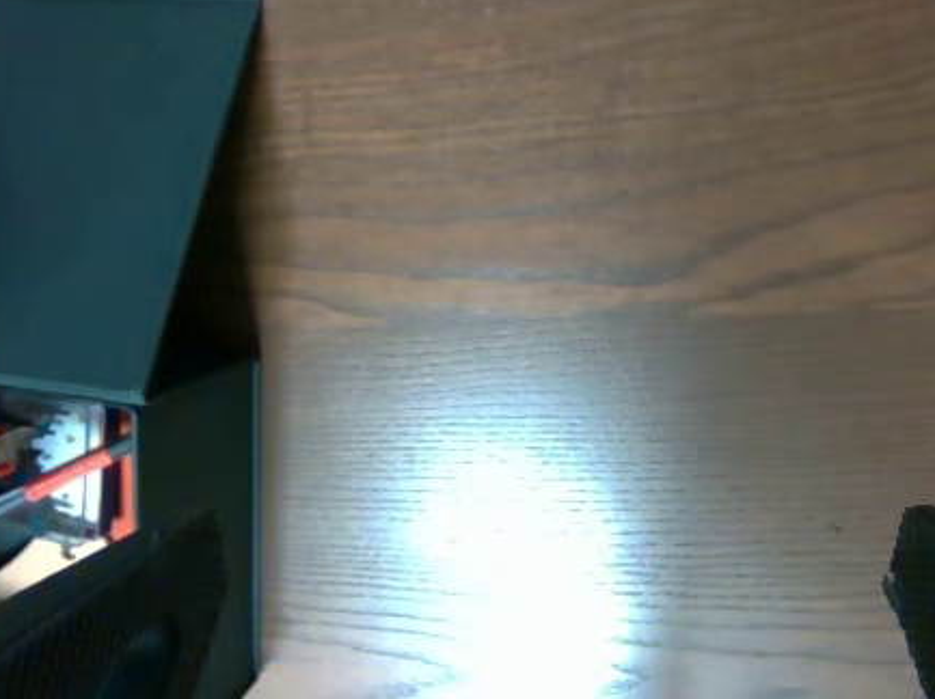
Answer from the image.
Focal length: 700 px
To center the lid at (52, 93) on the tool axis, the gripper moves 22cm to the left and 3cm up.
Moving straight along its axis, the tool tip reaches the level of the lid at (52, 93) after 24cm.
